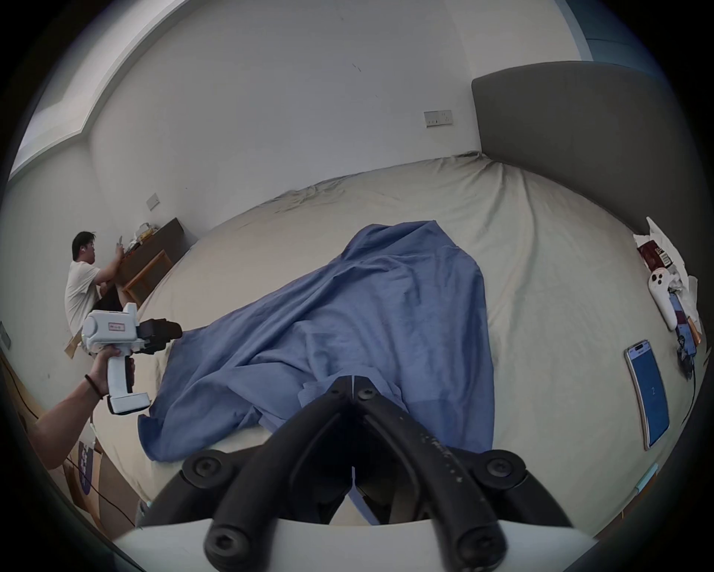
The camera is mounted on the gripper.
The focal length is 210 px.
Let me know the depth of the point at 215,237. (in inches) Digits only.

41.2

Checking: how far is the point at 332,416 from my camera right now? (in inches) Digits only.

2.9

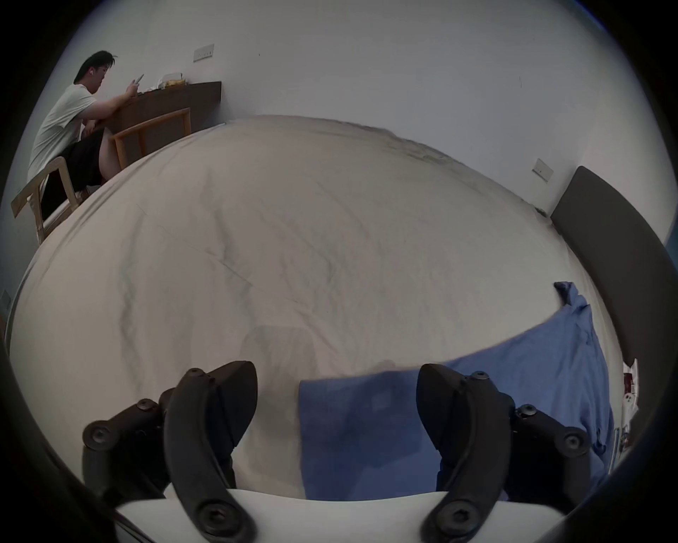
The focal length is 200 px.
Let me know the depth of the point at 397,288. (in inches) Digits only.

7.3

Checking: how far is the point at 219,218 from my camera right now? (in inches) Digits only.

8.1

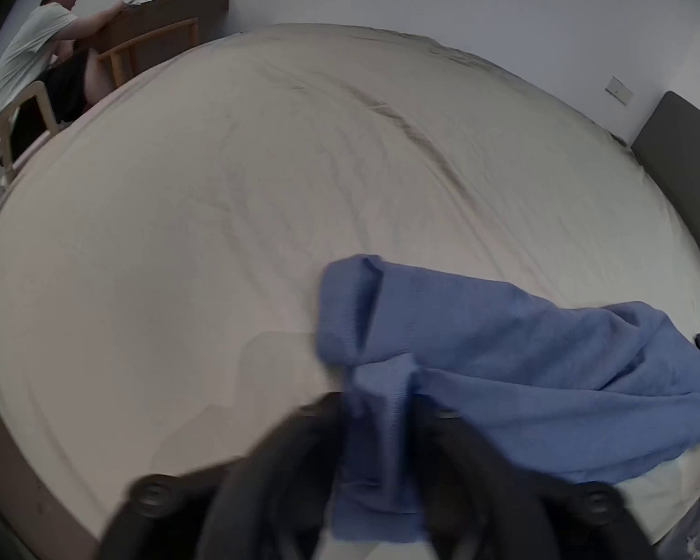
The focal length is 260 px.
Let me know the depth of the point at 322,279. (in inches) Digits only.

5.6

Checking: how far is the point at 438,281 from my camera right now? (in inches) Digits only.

5.5

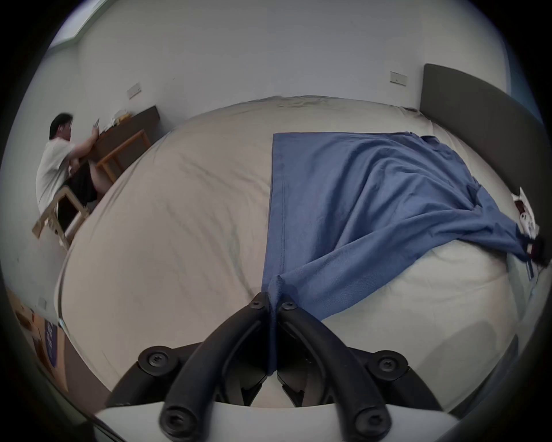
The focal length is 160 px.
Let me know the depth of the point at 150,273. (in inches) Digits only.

7.4

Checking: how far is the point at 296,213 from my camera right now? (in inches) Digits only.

8.7

